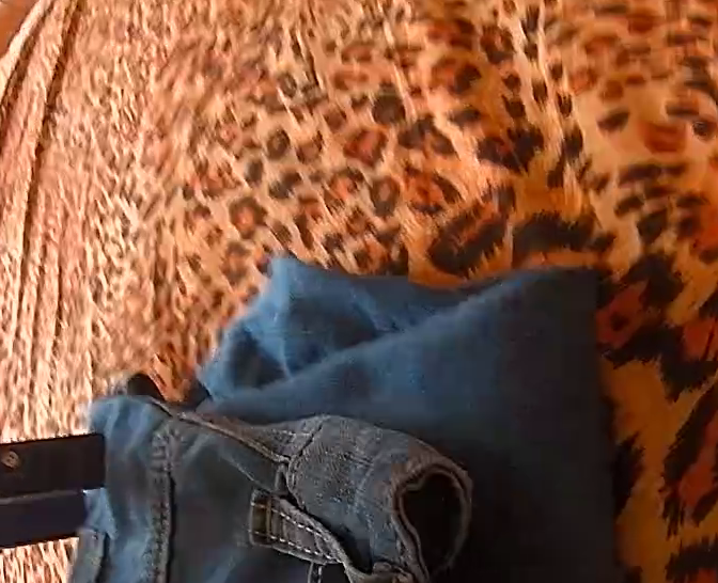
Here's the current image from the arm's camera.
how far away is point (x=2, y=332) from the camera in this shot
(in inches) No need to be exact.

approximately 20in

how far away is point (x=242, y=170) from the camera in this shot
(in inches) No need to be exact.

approximately 12in

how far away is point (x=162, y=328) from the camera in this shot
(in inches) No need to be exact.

approximately 12in

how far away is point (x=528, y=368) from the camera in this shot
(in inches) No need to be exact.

approximately 5in

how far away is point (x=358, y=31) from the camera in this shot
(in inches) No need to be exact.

approximately 11in

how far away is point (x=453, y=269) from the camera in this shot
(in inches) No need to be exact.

approximately 8in

